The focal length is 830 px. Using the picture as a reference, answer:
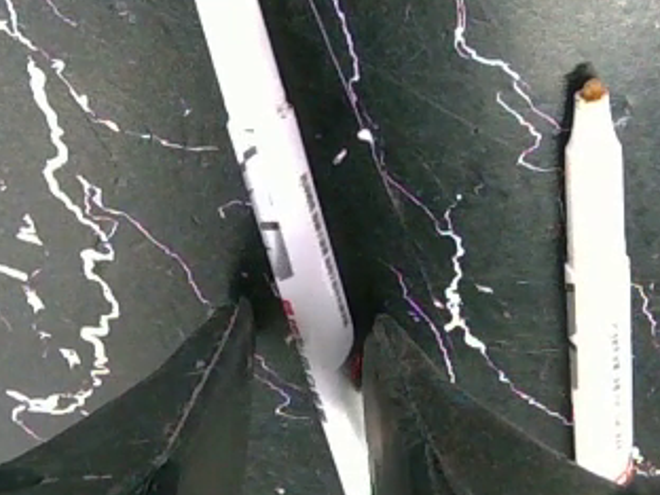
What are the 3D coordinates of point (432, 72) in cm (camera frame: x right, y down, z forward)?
(1.5, -2.5, 12.1)

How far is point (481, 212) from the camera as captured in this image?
13.4cm

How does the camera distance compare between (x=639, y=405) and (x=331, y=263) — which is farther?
(x=639, y=405)

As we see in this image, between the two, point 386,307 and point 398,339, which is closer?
point 398,339

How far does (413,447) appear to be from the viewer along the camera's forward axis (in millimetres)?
85

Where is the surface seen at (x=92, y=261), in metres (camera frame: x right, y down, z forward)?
(-0.042, 0.002, 0.145)

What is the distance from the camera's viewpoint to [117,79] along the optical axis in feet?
0.407

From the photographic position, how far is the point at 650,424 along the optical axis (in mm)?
161

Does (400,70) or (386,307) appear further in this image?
(386,307)

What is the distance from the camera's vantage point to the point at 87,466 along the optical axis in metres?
0.078

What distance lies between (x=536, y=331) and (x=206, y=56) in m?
0.075

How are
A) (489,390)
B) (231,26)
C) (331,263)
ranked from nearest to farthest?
(231,26) < (331,263) < (489,390)

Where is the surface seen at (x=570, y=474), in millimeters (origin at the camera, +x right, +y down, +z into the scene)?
(22, 21, 77)

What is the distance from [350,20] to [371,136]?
0.019m

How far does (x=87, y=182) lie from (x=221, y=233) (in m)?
0.023

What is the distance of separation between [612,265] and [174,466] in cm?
8.0

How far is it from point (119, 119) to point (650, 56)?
0.260ft

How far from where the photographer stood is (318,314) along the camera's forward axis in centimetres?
13.9

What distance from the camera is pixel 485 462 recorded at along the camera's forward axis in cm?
8.0

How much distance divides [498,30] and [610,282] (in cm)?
4.4

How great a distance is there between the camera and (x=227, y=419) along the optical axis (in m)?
0.114

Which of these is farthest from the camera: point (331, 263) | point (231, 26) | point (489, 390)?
point (489, 390)

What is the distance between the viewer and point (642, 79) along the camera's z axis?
0.119m
